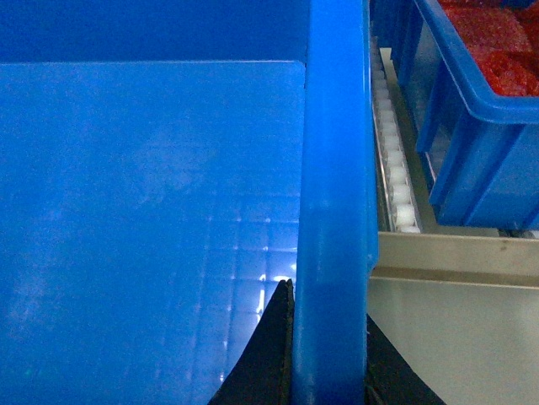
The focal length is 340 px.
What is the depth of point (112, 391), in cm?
20.1
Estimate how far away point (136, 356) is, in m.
0.22
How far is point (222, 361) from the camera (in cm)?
22.3
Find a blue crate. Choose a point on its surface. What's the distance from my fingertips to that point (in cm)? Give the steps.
Where the fingertips would meet: at (304, 285), depth ≈ 10.1 cm
Blue crate: at (477, 135), depth ≈ 31.3 cm
Ahead = object depth - fingertip depth = 31.3 - 10.1 = 21.2 cm
Right of the fingertips ≈ 18.1 cm
Down from the fingertips ≈ -9.2 cm
Straight-line distance = √(ahead² + right² + down²) = √(21.2² + 18.1² + (-9.2)²) = 29.4 cm
